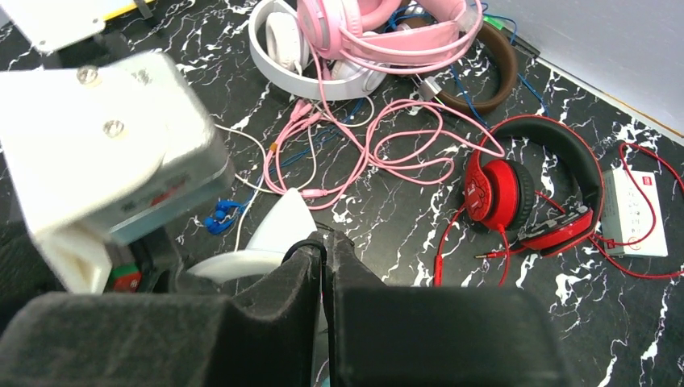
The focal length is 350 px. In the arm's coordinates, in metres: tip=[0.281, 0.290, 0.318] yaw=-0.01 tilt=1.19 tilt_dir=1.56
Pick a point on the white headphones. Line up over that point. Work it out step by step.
White headphones: pixel (278, 40)
Where the gripper would land: (329, 285)
Error right in the image: about -0.067 m
Error up in the image: about 0.300 m
Image right, in the arm's axes = (cos(yaw), sin(yaw)) = (cos(-0.01), sin(-0.01)) = (1.000, -0.010)
Image up, in the arm's axes = (-sin(yaw), cos(yaw)) = (0.010, 1.000)
Move = error right * image right + error up * image up = -0.067 * (1.000, -0.010) + 0.300 * (0.010, 1.000) = (-0.064, 0.301) m
Target = tip + move = (0.281, 0.290) + (-0.064, 0.301) = (0.217, 0.591) m
Length of the move = sqrt((-0.064)^2 + 0.301^2) = 0.308 m
Lined up already (within 0.02 m)? 0.308 >= 0.02, so no
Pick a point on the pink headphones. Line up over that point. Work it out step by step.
Pink headphones: pixel (377, 21)
Where the gripper would land: (329, 285)
Error right in the image: about 0.063 m
Error up in the image: about 0.341 m
Image right, in the arm's axes = (cos(yaw), sin(yaw)) = (cos(-0.01), sin(-0.01)) = (1.000, -0.010)
Image up, in the arm's axes = (-sin(yaw), cos(yaw)) = (0.010, 1.000)
Move = error right * image right + error up * image up = 0.063 * (1.000, -0.010) + 0.341 * (0.010, 1.000) = (0.066, 0.340) m
Target = tip + move = (0.281, 0.290) + (0.066, 0.340) = (0.347, 0.630) m
Length of the move = sqrt(0.066^2 + 0.340^2) = 0.346 m
Lined up already (within 0.02 m)? 0.346 >= 0.02, so no
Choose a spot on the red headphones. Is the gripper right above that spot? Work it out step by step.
Red headphones: pixel (516, 193)
Where the gripper would land: (329, 285)
Error right in the image: about 0.209 m
Error up in the image: about 0.092 m
Image right, in the arm's axes = (cos(yaw), sin(yaw)) = (cos(-0.01), sin(-0.01)) = (1.000, -0.010)
Image up, in the arm's axes = (-sin(yaw), cos(yaw)) = (0.010, 1.000)
Move = error right * image right + error up * image up = 0.209 * (1.000, -0.010) + 0.092 * (0.010, 1.000) = (0.210, 0.090) m
Target = tip + move = (0.281, 0.290) + (0.210, 0.090) = (0.491, 0.380) m
Length of the move = sqrt(0.210^2 + 0.090^2) = 0.228 m
Lined up (within 0.02 m)? 0.228 >= 0.02, so no
